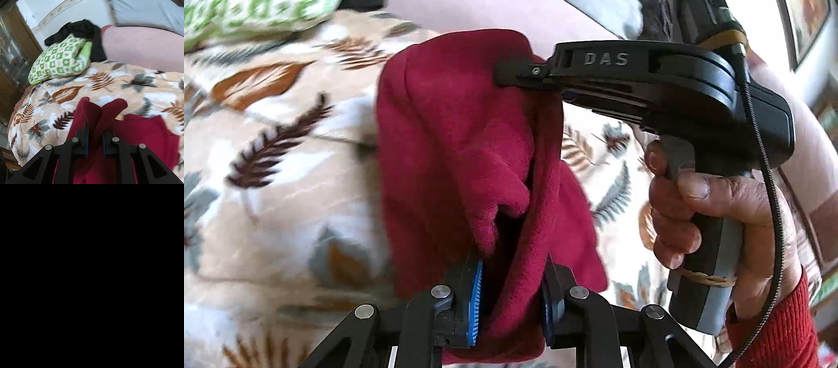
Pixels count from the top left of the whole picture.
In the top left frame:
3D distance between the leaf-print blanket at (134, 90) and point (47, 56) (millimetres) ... 482
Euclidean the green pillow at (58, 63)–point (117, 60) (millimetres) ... 288
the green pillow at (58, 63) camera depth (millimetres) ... 407
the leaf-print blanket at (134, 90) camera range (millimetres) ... 278
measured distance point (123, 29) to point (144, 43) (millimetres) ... 135
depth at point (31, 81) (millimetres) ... 554
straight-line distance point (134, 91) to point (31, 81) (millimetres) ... 680
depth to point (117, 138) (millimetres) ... 73
